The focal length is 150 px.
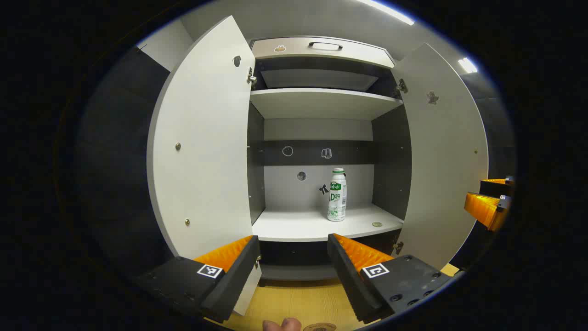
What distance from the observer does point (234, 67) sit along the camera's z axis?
8.74 inches

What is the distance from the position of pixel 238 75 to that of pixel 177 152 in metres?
0.253

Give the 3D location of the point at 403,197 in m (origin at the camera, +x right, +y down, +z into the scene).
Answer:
(0.374, 0.116, 0.389)

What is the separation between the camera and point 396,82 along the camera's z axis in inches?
12.96

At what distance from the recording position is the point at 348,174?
2.071 ft

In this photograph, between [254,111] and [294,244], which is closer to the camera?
[254,111]

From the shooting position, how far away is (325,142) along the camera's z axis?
628mm

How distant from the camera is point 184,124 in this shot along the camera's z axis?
13.0 cm

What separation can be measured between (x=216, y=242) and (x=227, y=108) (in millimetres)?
266

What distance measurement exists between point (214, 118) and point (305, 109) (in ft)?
1.315

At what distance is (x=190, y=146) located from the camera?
14.8 centimetres

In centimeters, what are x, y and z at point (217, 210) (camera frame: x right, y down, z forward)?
(-12.4, 8.0, 20.6)

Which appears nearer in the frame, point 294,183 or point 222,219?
point 222,219

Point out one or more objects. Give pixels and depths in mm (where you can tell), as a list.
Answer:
- handle (325, 45)
- small round disc (377, 225): 389 mm
- round coaster (320, 327)
- white bottle (337, 195): 461 mm

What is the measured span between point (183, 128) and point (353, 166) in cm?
64.1

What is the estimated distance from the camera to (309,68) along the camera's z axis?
424 mm

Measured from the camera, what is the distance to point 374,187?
0.617 metres

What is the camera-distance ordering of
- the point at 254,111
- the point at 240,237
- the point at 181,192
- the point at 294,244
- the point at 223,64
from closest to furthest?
the point at 181,192 < the point at 223,64 < the point at 240,237 < the point at 254,111 < the point at 294,244
